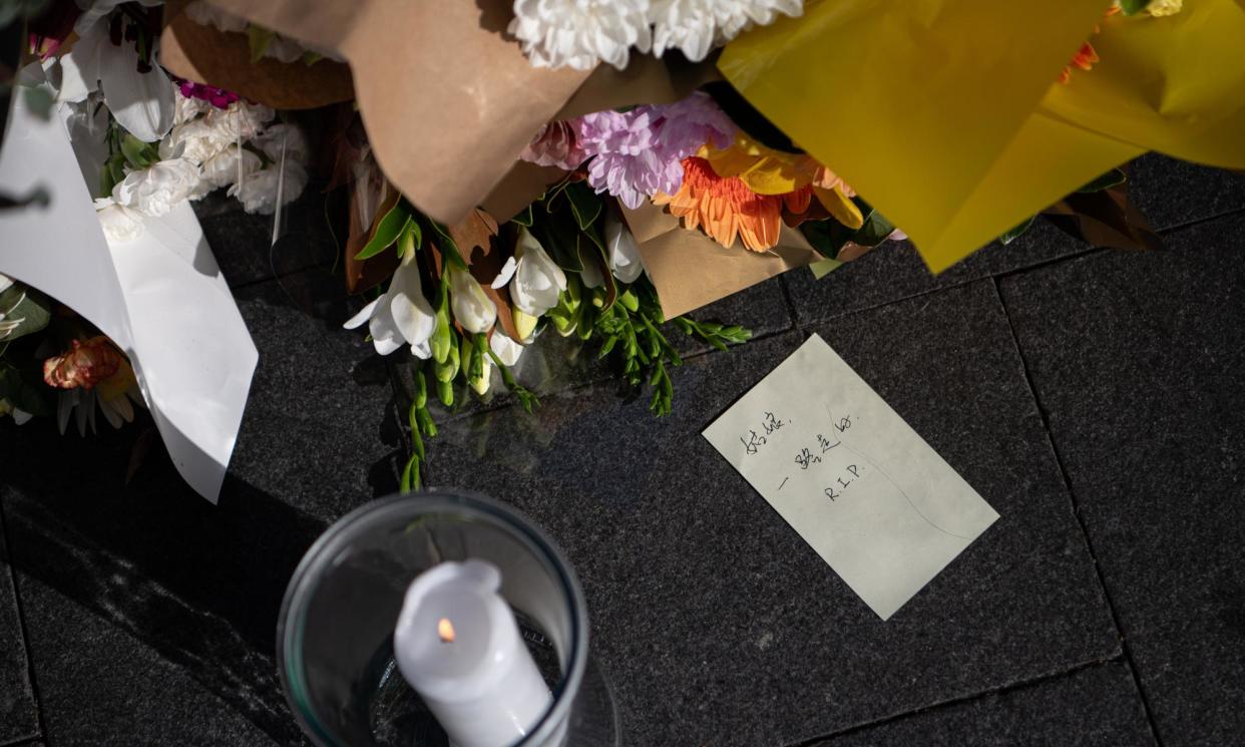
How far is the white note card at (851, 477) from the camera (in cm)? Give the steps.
Edge pixels: (760, 380), (942, 570)
Physical size ≈ 21.8 cm
Size in pixels = √((942 - 760)² + (570 - 380)²) = 263 px
Focal length ≈ 1000 px
Distance = focal length × physical size / size in pixels = 1000 × 21.8 / 263 = 82.9 cm
